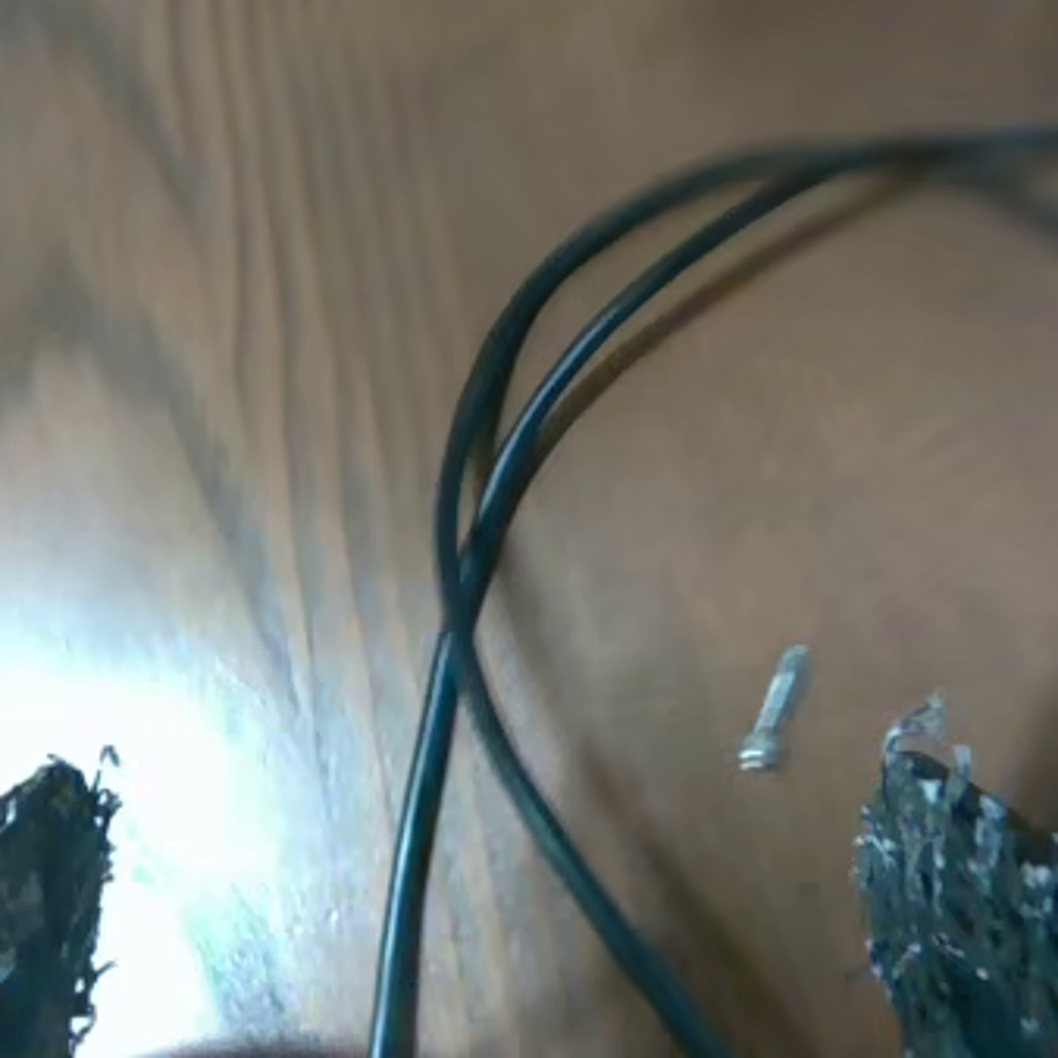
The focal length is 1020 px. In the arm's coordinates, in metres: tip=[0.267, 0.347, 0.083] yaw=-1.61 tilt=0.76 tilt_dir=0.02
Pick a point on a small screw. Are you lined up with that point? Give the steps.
Small screw: pixel (793, 671)
Where the gripper would land if lowered vertically: (487, 853)
Offset right in the image ≈ 0.055 m
Offset up in the image ≈ 0.032 m
Image right, in the arm's axes = (cos(yaw), sin(yaw)) = (cos(-1.61), sin(-1.61)) = (-0.039, -0.999)
Image up, in the arm's axes = (-sin(yaw), cos(yaw)) = (0.999, -0.039)
Move = offset right · image right + offset up · image up = 0.055 · (-0.039, -0.999) + 0.032 · (0.999, -0.039) = (0.030, -0.056) m
Target = tip + move = (0.267, 0.347) + (0.030, -0.056) = (0.297, 0.291) m
Distance to move = √(0.030² + (-0.056)²) = 0.064 m
Lined up (within 0.02 m)? 0.064 ≥ 0.02, so no
